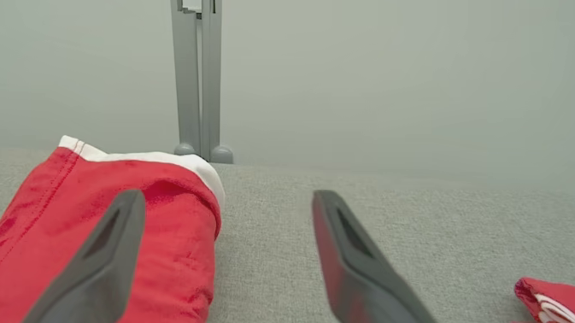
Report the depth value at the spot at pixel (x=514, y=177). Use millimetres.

754 mm

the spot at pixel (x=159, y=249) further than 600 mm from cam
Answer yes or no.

no

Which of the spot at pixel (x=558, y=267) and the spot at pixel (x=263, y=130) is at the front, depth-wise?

the spot at pixel (x=558, y=267)

